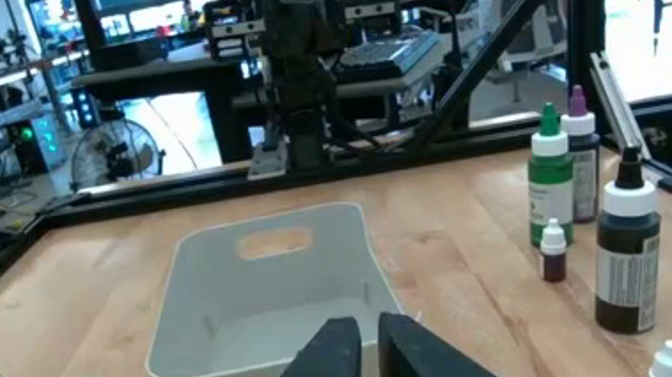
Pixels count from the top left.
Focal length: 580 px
(1) Of the two, the spot at (467,276) and the spot at (626,356), which one is farther back?
Options: the spot at (626,356) | the spot at (467,276)
Solution: the spot at (467,276)
(2) What depth does the camera see the spot at (117,365) at?
Options: 21.4 centimetres | 42.2 centimetres
Solution: 42.2 centimetres
(3) Please determine how far apart the spot at (96,261) and the spot at (626,356) are.
Options: 290.5 centimetres | 52.6 centimetres | 164.4 centimetres | 93.0 centimetres
Solution: 52.6 centimetres
(4) Say how far the spot at (117,365) is from the spot at (348,287).
Options: 37.2 centimetres | 18.6 centimetres
Solution: 18.6 centimetres
